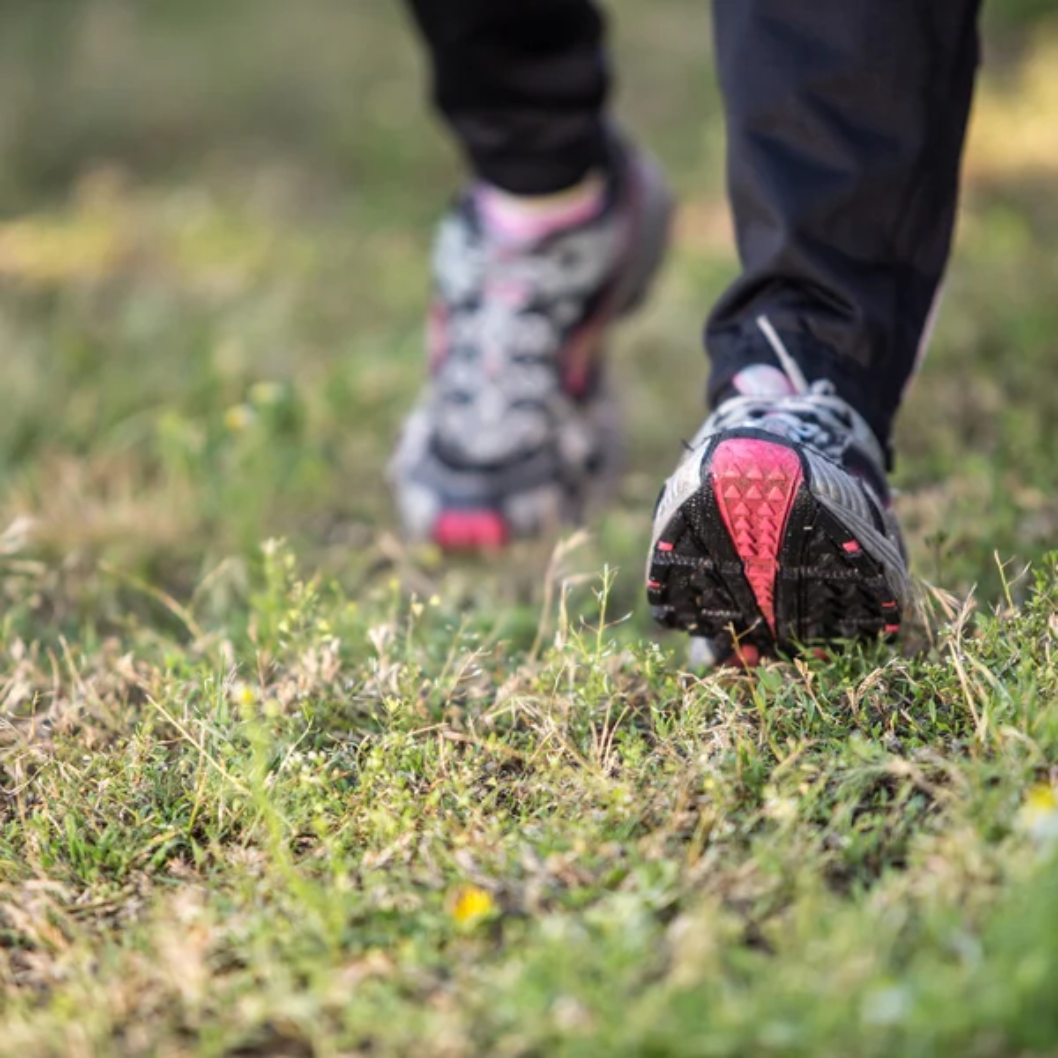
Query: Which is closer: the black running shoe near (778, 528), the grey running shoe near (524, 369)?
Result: The black running shoe.
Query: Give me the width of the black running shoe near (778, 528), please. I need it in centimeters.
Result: Roughly 10.0 centimeters.
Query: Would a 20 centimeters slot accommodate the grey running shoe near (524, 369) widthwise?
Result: Yes.
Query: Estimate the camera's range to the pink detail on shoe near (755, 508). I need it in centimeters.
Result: Roughly 71.7 centimeters.
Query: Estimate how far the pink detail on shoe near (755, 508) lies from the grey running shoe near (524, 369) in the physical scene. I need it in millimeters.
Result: Roughly 354 millimeters.
